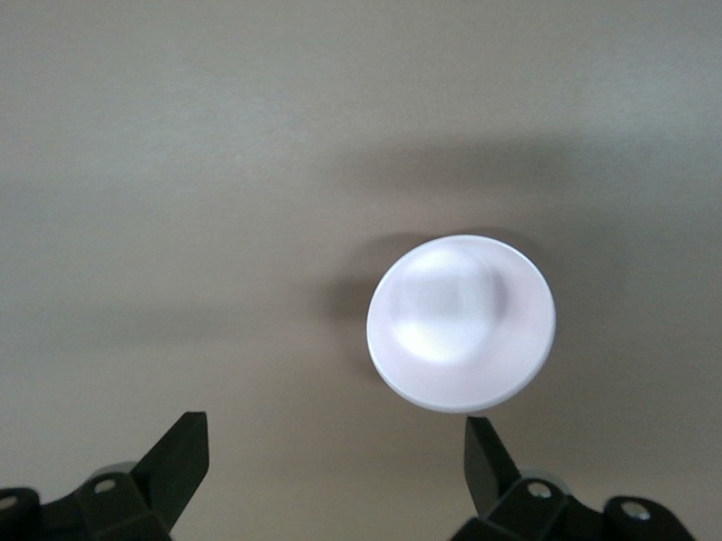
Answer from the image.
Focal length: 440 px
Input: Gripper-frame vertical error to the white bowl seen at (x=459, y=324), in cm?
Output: up by 1.3 cm
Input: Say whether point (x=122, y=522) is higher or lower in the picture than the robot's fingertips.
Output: lower
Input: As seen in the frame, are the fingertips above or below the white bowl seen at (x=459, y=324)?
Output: below
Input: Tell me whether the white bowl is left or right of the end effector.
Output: right
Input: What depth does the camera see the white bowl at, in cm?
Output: around 31.9 cm
